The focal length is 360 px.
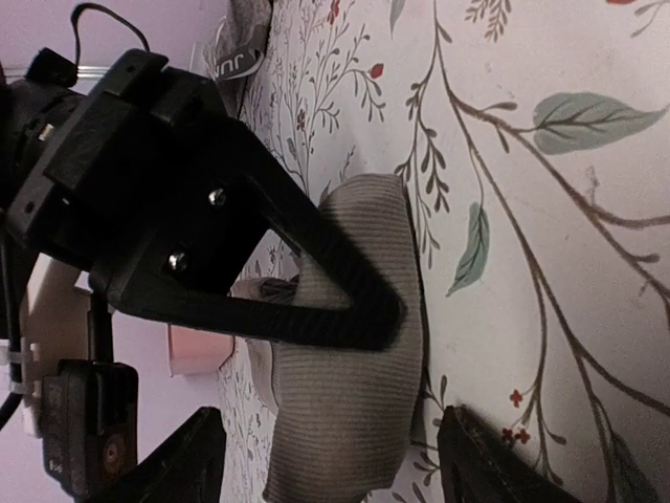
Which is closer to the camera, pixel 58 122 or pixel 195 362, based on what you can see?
pixel 58 122

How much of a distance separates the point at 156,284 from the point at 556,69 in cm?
11.1

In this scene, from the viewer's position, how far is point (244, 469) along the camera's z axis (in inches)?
16.25

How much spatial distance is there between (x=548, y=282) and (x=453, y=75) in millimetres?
68

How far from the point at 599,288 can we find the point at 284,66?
0.272 m

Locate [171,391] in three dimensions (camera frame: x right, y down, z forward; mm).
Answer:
(-293, 264, 569)

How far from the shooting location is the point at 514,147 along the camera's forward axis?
0.261ft

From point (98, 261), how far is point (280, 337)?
53 mm

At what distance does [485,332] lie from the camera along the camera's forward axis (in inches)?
3.46

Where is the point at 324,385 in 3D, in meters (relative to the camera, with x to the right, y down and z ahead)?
(-0.002, 0.038, 0.093)

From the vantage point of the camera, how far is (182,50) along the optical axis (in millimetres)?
735

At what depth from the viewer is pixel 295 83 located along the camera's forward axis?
0.233m

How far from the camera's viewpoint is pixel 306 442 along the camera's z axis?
8.9cm

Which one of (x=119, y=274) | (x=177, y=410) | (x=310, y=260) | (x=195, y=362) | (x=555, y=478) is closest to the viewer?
(x=555, y=478)

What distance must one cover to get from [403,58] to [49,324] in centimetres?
15.8

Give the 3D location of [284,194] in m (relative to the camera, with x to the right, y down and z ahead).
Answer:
(-0.013, -0.014, 0.098)

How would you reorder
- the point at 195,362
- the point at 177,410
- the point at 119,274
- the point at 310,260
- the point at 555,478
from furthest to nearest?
the point at 177,410 > the point at 195,362 > the point at 310,260 > the point at 119,274 > the point at 555,478

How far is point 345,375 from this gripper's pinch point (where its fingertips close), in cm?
1.7

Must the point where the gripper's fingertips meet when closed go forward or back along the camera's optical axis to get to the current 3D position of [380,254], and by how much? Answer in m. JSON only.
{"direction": "forward", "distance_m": 0.018}

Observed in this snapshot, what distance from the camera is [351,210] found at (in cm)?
11.1

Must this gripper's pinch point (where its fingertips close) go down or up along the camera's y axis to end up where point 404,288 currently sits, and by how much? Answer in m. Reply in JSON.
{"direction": "up", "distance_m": 0.038}

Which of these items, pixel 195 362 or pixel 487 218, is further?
pixel 195 362

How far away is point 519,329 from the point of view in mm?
77

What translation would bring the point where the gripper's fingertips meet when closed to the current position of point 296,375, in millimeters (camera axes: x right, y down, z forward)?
(-10, -15, 4)

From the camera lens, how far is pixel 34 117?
0.319 feet

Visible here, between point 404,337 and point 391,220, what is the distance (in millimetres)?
37

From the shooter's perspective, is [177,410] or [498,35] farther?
[177,410]
